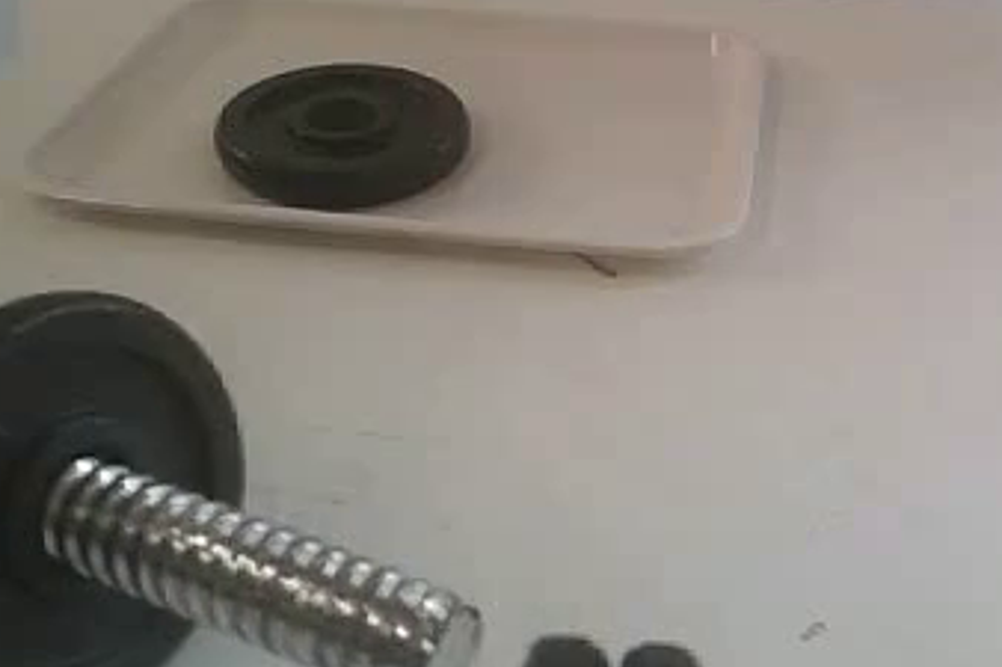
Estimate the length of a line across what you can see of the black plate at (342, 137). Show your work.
Actual size: about 9.1 cm
Edge pixels: (214, 136), (469, 136)
Size in the image = 469 - 214 = 255 px
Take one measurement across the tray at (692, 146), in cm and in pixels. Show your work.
Actual size: about 26.2 cm
Edge pixels: (83, 100), (757, 150)
Size in the image = sqrt((757 - 83)^2 + (150 - 100)^2) = 676 px
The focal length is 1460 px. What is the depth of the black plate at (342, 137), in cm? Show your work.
Distance = focal length * actual size / size in the image = 1460 * 9.1 / 255 = 52.1 cm
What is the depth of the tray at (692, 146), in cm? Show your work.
Distance = focal length * actual size / size in the image = 1460 * 26.2 / 676 = 56.6 cm
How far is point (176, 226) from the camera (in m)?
0.50
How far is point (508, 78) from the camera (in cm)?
60.4
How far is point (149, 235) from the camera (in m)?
0.50
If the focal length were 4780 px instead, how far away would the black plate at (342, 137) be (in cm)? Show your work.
Distance = focal length * actual size / size in the image = 4780 * 9.1 / 255 = 170.6 cm
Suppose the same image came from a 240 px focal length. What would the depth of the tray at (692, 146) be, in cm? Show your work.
Distance = focal length * actual size / size in the image = 240 * 26.2 / 676 = 9.3 cm
